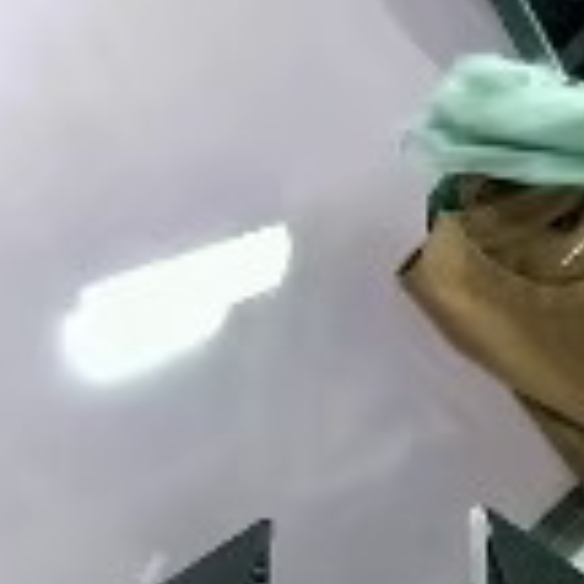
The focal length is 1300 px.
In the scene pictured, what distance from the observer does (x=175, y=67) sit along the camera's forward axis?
2.471 ft

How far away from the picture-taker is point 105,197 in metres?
0.661

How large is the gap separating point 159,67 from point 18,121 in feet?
0.411

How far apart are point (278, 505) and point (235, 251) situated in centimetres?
14.7

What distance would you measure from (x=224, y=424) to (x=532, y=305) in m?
0.282

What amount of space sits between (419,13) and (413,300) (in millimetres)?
294

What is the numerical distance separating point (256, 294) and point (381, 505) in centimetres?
13.6

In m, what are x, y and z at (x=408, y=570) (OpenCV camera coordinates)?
(0.064, 0.154, 0.708)

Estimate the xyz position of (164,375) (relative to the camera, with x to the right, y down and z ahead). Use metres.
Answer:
(-0.062, 0.041, 0.636)

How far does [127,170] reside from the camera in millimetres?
682

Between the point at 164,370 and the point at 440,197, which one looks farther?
the point at 440,197

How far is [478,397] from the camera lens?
84.0 cm

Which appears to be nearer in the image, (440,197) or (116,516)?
(116,516)

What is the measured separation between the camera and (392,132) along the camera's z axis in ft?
2.974

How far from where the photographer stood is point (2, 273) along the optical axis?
1.929ft

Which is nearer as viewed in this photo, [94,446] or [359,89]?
[94,446]

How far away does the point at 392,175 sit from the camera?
2.887ft

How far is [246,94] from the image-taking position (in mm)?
794

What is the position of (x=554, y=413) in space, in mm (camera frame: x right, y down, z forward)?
(178, 82, 871)

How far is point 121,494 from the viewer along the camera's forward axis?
22.89 inches

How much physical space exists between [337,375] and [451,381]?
114 mm
